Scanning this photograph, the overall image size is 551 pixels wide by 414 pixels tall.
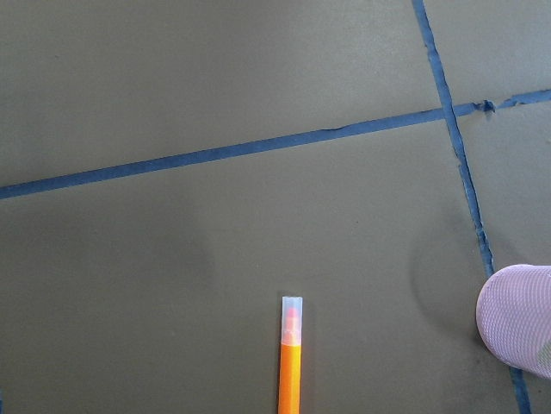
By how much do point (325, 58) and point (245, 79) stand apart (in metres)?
0.072

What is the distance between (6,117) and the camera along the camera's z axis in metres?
0.338

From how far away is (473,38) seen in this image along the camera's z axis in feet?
1.175

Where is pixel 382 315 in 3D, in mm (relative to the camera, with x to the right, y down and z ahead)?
(85, 85, 321)

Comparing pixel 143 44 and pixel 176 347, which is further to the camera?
pixel 143 44

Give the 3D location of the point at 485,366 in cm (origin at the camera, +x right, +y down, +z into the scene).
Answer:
(16.6, 12.4, 31.7)

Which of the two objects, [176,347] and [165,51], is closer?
[176,347]

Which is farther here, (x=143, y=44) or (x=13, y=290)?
(x=143, y=44)

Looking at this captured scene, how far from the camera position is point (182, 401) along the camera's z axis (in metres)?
0.307

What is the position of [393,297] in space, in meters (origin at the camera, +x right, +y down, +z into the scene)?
(0.095, 0.071, 0.323)

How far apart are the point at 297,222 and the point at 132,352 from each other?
0.541ft

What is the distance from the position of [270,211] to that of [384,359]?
148 mm

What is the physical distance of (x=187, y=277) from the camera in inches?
12.67

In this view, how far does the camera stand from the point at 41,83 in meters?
0.343

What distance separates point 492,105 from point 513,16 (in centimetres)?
9.1

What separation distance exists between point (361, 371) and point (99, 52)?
345mm

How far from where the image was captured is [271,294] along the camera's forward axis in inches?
12.64

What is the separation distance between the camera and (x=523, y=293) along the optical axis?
280mm

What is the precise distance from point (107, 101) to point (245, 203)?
0.486ft

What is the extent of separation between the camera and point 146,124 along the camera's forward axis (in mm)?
340

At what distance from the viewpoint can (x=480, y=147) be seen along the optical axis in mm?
344
